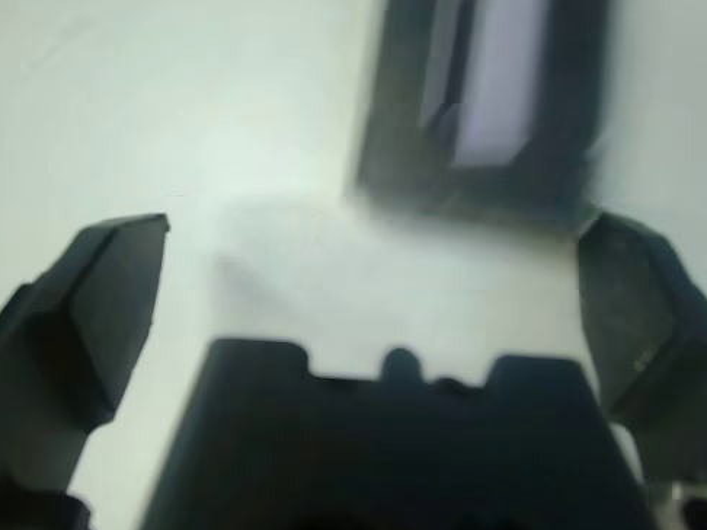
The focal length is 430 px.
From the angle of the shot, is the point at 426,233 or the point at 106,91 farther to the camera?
the point at 106,91

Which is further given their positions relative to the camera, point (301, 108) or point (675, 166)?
point (301, 108)

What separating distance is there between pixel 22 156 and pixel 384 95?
15.3 centimetres

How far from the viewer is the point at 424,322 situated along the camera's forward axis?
13.0cm

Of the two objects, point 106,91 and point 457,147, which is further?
point 106,91

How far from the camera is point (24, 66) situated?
18.3 cm

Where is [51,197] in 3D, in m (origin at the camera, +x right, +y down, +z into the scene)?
(-0.119, -0.027, 0.173)

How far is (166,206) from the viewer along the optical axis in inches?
6.26

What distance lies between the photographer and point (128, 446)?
0.151 meters

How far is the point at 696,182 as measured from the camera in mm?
116

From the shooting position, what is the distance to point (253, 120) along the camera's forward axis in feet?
0.505

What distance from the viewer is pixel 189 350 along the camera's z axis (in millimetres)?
150

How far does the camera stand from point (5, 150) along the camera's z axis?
18.1 cm

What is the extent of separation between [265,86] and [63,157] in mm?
88

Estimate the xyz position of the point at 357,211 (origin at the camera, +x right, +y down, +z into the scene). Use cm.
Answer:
(0.1, -1.7, 14.0)

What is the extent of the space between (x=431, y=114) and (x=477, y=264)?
4.6 centimetres

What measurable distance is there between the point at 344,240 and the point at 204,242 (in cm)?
5.1

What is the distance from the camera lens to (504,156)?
11.9cm

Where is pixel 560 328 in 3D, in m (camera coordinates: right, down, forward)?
(0.059, 0.018, 0.120)

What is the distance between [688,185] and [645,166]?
0.012 meters

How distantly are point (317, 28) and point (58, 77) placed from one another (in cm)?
11.1
